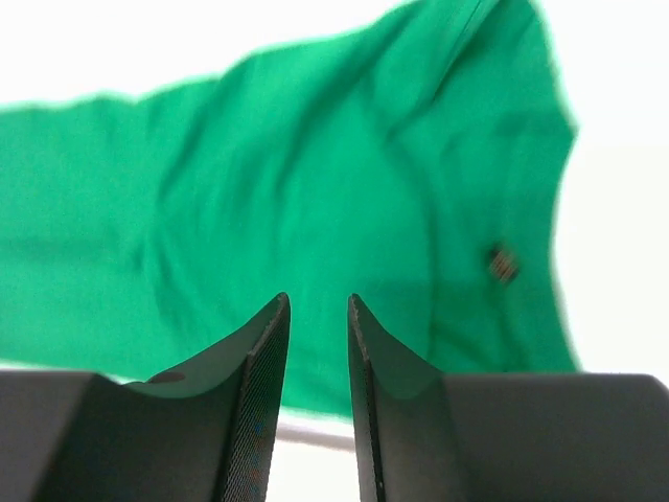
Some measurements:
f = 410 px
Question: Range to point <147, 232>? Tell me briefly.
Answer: Looks like 26 centimeters.

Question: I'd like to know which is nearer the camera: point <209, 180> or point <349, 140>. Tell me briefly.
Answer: That's point <349, 140>.

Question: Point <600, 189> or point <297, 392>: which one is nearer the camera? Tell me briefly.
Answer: It's point <600, 189>.

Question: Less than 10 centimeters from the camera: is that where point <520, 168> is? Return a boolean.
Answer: false

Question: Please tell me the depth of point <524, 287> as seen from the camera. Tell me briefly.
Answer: It's 20 centimeters away.

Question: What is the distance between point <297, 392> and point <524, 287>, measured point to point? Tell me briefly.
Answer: They're about 16 centimeters apart.

